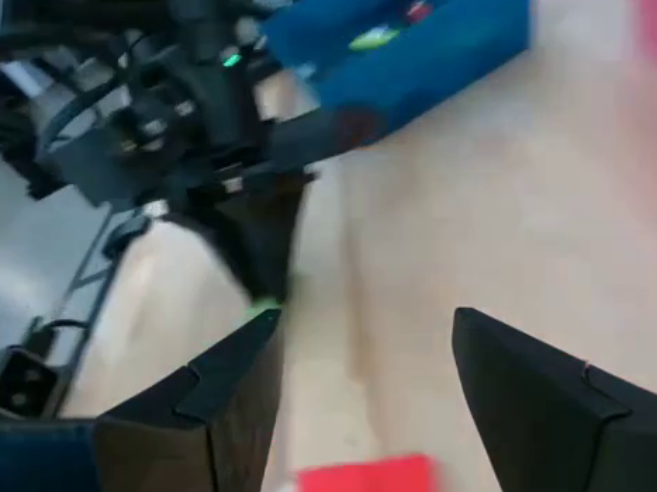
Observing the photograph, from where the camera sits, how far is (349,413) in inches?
8.37

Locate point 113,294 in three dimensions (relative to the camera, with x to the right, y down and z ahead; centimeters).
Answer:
(-19.2, 4.4, 39.9)

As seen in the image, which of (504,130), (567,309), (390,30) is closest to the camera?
(567,309)

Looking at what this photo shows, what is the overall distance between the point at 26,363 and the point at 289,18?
0.412 metres

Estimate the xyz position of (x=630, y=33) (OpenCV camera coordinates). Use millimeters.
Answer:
(215, -152, 320)

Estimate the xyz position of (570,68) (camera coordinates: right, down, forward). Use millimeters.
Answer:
(174, -128, 323)

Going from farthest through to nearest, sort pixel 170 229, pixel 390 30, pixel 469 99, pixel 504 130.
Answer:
1. pixel 390 30
2. pixel 170 229
3. pixel 469 99
4. pixel 504 130

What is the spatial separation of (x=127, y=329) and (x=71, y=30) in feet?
0.769

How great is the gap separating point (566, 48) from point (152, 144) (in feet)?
1.028

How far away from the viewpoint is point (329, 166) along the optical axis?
0.385 m

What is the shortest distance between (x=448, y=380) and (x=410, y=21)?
0.419 m

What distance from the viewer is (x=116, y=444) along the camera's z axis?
0.036m

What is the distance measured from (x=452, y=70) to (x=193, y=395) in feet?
1.120

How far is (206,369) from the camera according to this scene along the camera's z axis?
0.072 meters

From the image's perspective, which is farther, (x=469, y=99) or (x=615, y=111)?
(x=469, y=99)

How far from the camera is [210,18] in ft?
0.707

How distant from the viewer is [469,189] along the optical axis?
0.933 feet

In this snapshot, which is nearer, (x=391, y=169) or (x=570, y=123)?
(x=570, y=123)

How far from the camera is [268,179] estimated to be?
0.230 meters

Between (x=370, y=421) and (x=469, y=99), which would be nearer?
(x=370, y=421)

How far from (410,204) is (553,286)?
113 mm

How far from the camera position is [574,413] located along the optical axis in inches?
2.44

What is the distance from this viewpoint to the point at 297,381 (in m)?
0.240
